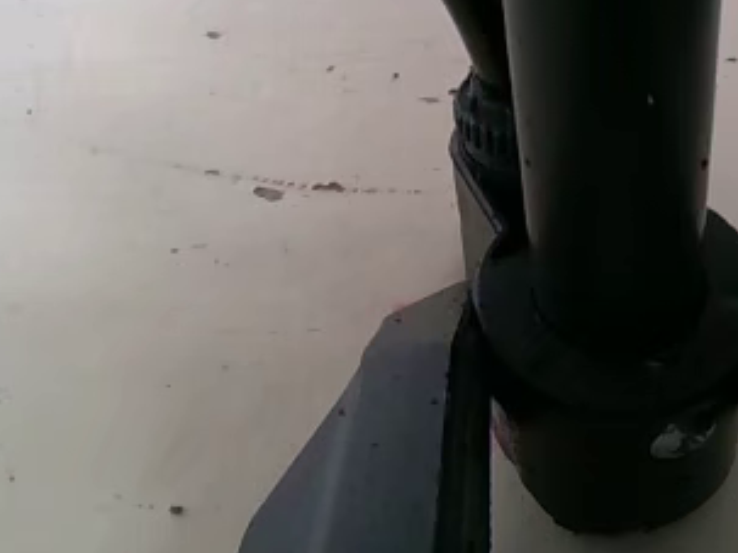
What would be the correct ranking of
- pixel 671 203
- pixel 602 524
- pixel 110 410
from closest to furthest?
pixel 671 203
pixel 602 524
pixel 110 410

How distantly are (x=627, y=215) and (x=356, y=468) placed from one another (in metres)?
0.028

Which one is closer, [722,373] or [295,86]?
[722,373]

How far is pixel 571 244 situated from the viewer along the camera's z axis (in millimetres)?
77

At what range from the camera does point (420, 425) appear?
0.071 metres

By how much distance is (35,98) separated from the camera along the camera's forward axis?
151mm

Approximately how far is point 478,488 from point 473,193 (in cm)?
3.3

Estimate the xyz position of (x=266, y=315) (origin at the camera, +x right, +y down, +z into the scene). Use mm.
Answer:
(-12, 5, 122)

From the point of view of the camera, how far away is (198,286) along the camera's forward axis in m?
0.126

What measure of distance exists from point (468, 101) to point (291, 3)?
78 mm

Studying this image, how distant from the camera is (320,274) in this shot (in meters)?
0.125

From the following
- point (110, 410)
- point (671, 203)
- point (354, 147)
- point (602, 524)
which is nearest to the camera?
point (671, 203)

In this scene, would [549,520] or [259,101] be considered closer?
[549,520]

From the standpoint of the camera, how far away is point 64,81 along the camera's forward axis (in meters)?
0.153

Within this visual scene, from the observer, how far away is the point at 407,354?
0.079 metres

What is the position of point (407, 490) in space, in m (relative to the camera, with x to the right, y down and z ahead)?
(0.003, 0.014, 0.066)

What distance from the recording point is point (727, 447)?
9.1cm

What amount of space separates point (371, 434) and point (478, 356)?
18 mm

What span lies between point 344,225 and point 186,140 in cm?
2.9

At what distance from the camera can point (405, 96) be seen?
14.7cm

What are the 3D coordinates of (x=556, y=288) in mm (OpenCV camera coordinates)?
(16, 1, 81)

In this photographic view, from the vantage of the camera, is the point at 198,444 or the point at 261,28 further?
the point at 261,28

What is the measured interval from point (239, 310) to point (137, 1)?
0.231 ft
